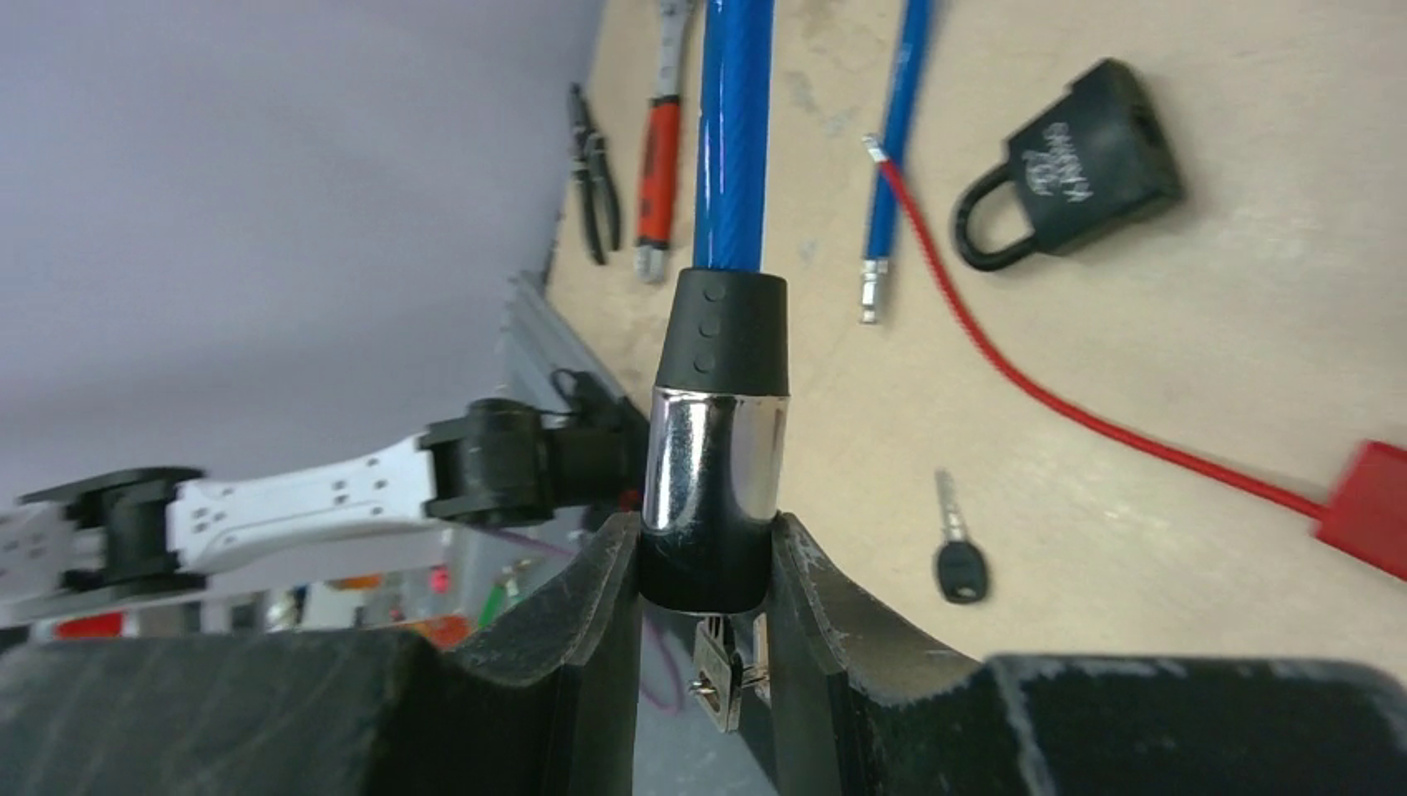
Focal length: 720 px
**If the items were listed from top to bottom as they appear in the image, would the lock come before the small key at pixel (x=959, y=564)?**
Yes.

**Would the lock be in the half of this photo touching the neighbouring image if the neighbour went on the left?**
No.

